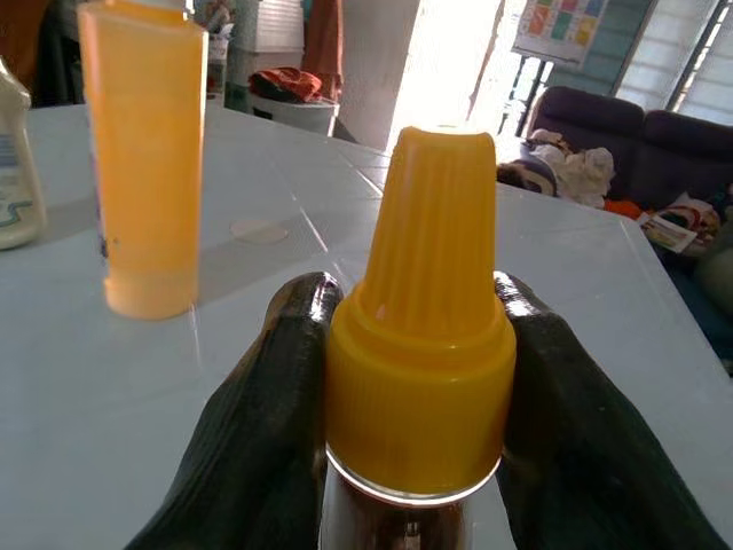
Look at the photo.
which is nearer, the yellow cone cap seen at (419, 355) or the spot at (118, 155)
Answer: The yellow cone cap seen at (419, 355) is nearer the lens.
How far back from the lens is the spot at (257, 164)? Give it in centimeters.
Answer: 53.3 cm from the camera.
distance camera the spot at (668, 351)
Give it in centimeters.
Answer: Roughly 34.1 cm from the viewpoint.
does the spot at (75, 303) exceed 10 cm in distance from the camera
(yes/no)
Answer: Yes.
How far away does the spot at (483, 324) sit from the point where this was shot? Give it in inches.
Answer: About 2.6 in.
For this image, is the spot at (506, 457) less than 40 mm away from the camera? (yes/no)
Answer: No.
